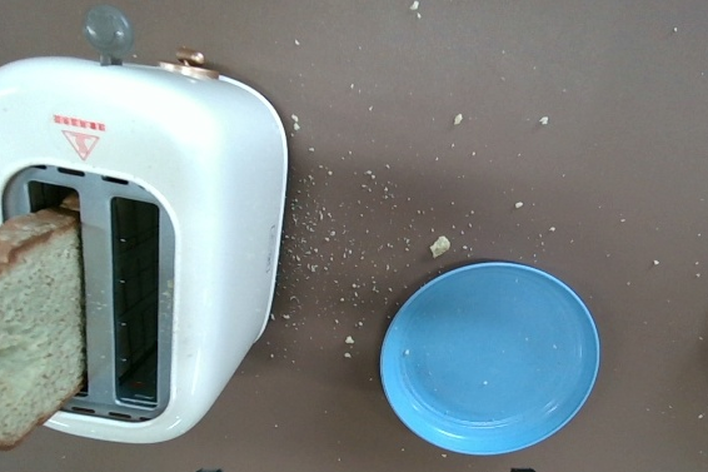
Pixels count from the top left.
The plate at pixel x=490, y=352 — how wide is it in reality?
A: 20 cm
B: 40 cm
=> A
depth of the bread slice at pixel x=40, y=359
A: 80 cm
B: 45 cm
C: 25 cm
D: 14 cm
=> C
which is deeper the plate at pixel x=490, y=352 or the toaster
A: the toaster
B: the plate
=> B
